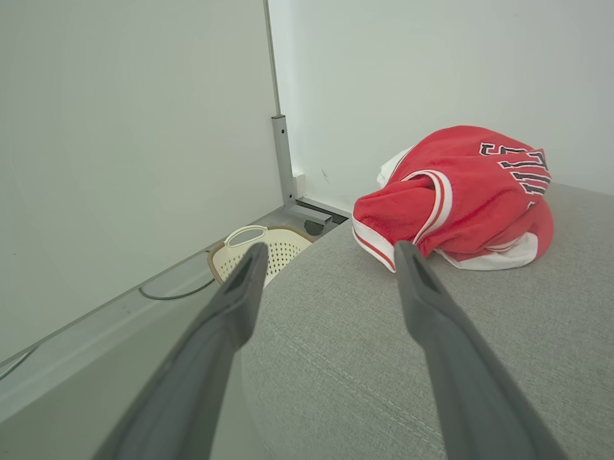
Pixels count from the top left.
Input: what is distance of point (576, 416) to the camera
Output: ~18.4 centimeters.
Input: Along the optical axis, what's the offset from point (571, 206) to point (202, 254)?
Output: ~54.7 centimeters.
Input: Guess how far point (110, 125) is from the lens.
Output: ~64.5 centimeters.
Input: How far into the scene is point (487, 156), counting from the camera?
Output: ~31.6 centimeters.
Input: From the camera's point of view, is point (585, 343) or point (405, 174) farther away?
Output: Point (405, 174).
